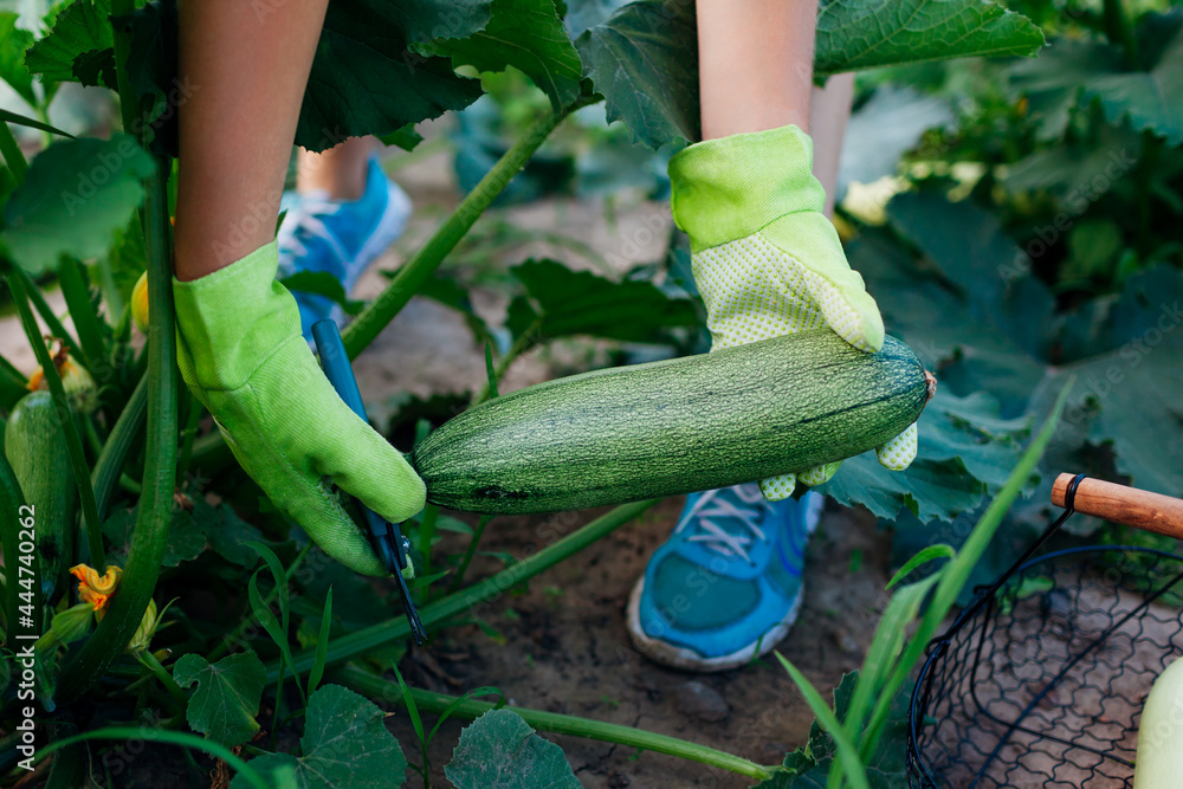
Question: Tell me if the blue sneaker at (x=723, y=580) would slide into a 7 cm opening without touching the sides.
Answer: no

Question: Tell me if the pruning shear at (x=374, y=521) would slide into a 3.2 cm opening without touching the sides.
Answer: no

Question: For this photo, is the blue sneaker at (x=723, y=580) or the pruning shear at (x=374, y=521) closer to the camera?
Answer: pruning shear

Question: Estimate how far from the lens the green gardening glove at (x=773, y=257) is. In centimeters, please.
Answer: 66.2

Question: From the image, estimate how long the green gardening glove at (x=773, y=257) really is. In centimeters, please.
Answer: 21.0

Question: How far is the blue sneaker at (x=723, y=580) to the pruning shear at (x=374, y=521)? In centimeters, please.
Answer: 30.0

